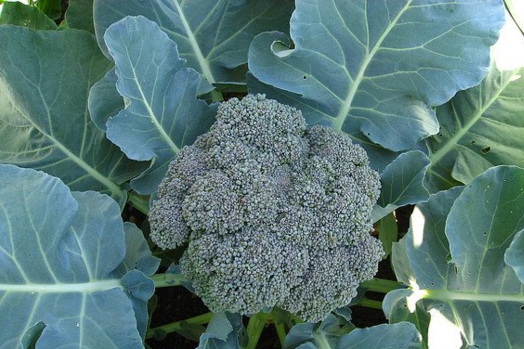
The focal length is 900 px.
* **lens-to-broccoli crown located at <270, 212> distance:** 0.58 m
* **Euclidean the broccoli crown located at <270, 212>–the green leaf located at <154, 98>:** 0.11 m
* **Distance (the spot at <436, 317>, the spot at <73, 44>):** 0.32 m
